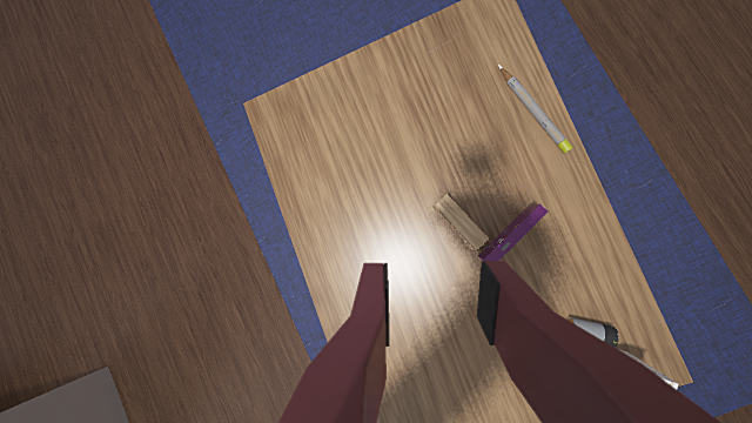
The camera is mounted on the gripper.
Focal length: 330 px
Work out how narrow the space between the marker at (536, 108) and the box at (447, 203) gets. 15.0 centimeters.
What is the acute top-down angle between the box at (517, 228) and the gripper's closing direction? 45°.
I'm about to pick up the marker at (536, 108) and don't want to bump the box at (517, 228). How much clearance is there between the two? 8.4 centimeters.
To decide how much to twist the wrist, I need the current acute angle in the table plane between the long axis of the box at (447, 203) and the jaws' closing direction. 49°.
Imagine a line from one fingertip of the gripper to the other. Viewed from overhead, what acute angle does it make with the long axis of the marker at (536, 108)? 56°.
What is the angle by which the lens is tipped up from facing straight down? 9°.
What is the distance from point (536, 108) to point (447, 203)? 17.5 centimeters.
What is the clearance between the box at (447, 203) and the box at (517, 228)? 0.9 centimeters.
